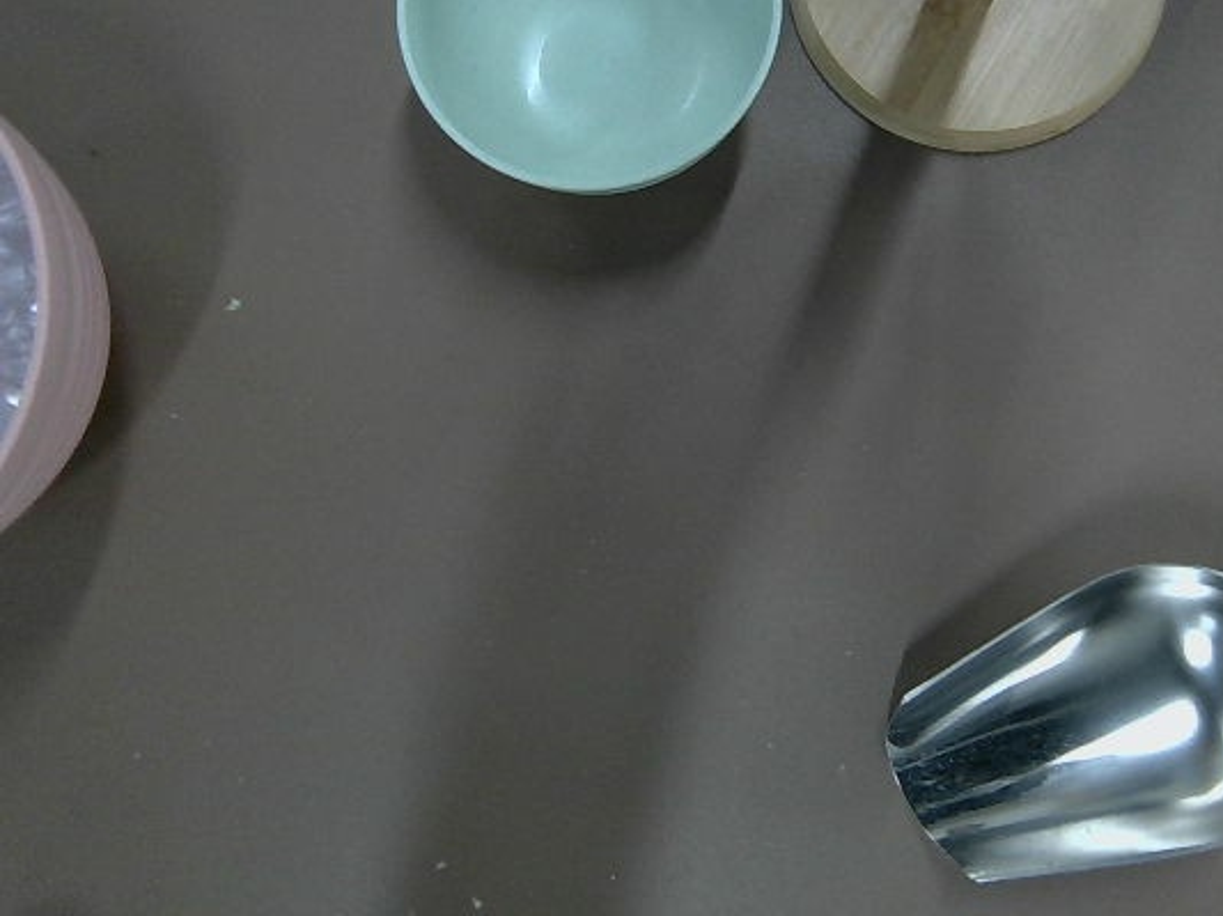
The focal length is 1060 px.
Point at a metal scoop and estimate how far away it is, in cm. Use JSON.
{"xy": [1143, 722], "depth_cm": 37.2}
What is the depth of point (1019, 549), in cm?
40.1
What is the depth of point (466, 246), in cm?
41.7
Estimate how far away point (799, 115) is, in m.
0.42
